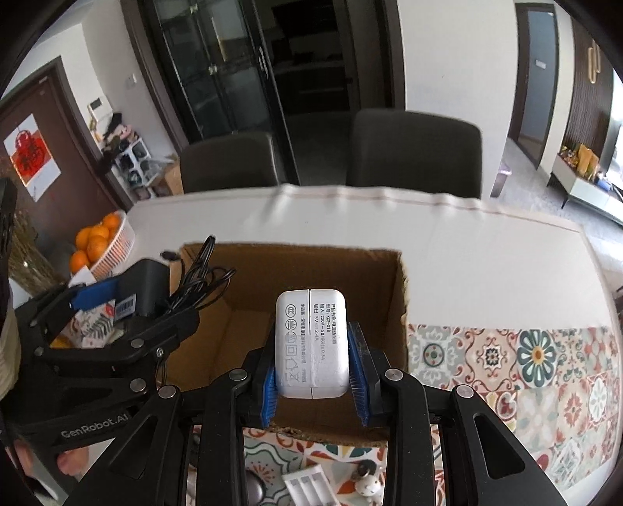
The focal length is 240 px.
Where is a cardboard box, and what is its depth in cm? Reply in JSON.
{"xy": [234, 325], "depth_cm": 33.2}
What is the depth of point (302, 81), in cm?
242.2
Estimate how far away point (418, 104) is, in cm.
91.8
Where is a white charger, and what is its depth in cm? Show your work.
Location: (310, 318)
Endpoints: (275, 345), (347, 342)
Apparent size = sqrt((347 - 275)^2 + (345 - 342)^2) = 72 px
Physical size ≈ 2.8 cm
Distance = focal length * physical size / apparent size = 240 * 2.8 / 72 = 9.3 cm
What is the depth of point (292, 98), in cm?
265.4
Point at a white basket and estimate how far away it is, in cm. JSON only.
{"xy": [117, 252], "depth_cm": 47.4}
